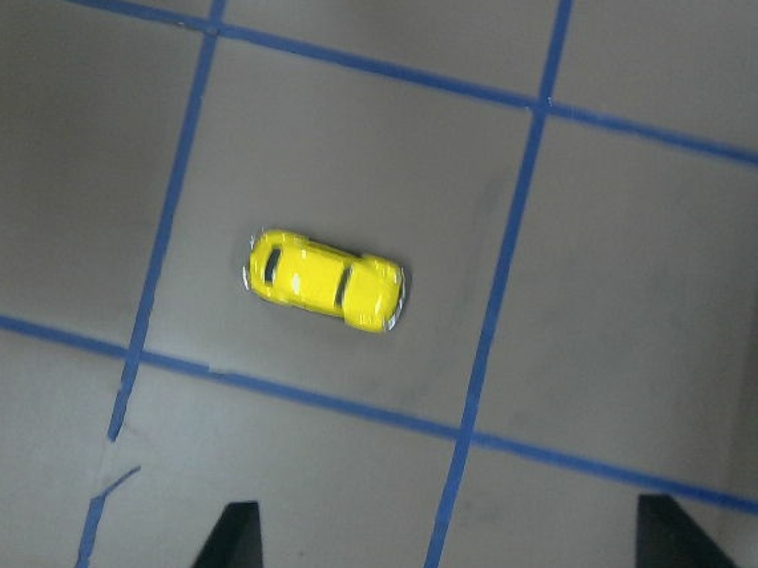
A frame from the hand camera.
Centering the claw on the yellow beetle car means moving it 0.084 m to the left and 0.046 m up.
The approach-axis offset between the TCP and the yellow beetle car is 0.262 m.
